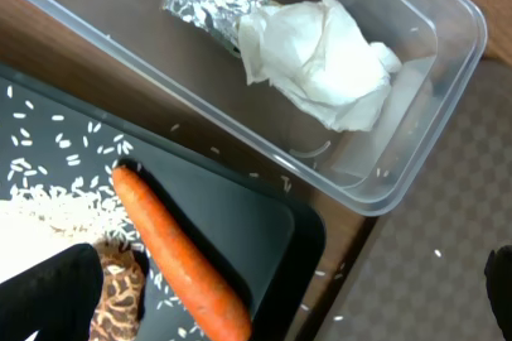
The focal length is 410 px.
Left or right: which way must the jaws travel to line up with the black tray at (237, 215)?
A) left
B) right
A

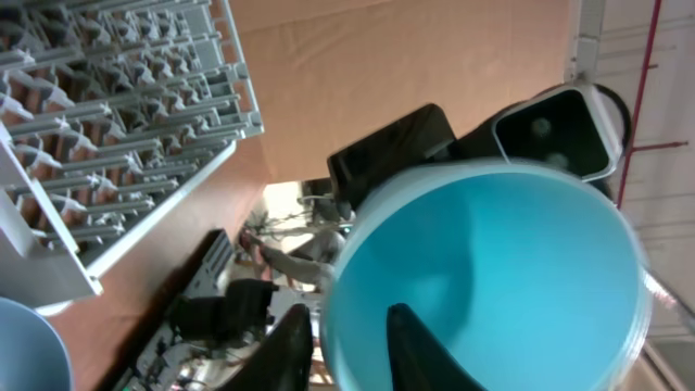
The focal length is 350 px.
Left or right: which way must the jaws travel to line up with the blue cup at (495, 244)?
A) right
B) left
A

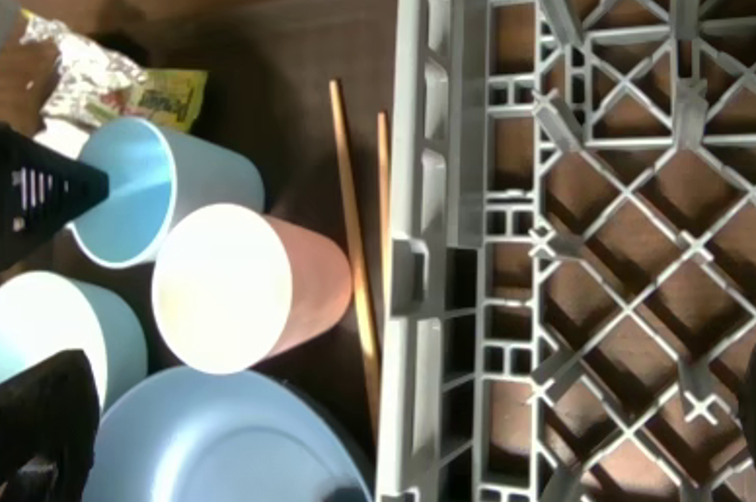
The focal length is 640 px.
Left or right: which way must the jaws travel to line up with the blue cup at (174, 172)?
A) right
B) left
B

